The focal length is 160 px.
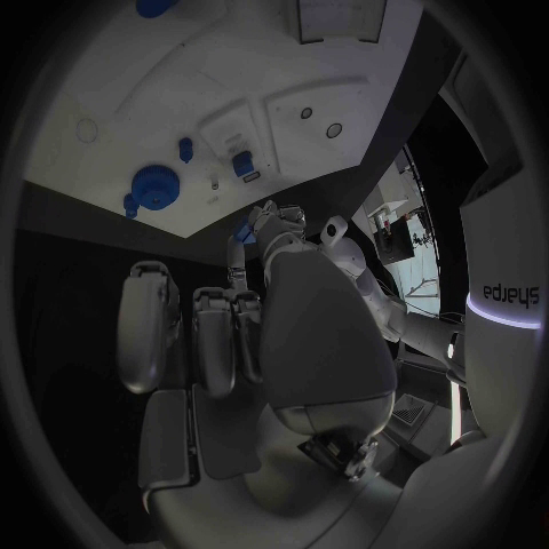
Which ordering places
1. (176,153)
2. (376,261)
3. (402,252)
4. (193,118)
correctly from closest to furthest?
(193,118) → (176,153) → (402,252) → (376,261)

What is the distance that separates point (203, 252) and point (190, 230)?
13.1cm

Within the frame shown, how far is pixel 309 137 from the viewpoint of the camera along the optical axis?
165 mm

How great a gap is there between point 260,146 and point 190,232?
0.213 metres

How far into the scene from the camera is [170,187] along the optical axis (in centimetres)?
15.2

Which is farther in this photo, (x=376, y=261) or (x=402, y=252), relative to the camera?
(x=376, y=261)

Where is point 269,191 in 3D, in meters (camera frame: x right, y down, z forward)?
(-0.003, -0.121, 0.267)

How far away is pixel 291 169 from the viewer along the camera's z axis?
0.222 m

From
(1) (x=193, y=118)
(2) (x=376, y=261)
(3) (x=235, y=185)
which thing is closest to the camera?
(1) (x=193, y=118)

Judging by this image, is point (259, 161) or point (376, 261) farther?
point (376, 261)

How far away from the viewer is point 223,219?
302 mm

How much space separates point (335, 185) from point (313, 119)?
20.6 centimetres

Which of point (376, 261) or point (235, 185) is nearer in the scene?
point (235, 185)

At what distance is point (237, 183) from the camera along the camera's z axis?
215 millimetres

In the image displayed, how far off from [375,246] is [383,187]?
24.58 inches

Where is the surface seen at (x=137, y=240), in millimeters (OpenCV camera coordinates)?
(-260, -52, 229)

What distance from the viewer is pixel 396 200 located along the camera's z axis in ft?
4.058

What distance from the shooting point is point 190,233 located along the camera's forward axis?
0.297 m

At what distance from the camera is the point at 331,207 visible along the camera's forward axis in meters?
0.429

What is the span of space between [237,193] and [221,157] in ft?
0.279

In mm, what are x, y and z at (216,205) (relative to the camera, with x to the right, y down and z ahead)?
(-96, -97, 251)

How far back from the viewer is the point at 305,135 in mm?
160

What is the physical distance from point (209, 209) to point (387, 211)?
69.92 inches
